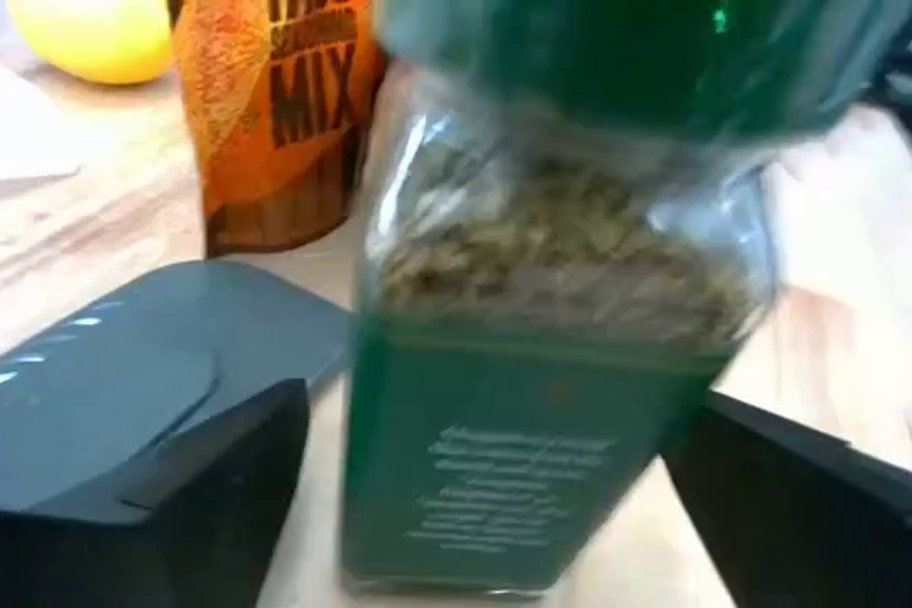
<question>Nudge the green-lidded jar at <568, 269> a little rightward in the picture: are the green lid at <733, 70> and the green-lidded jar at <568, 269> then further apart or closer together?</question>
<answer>closer together</answer>
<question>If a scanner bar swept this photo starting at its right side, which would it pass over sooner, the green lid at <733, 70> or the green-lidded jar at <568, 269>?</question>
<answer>the green lid</answer>
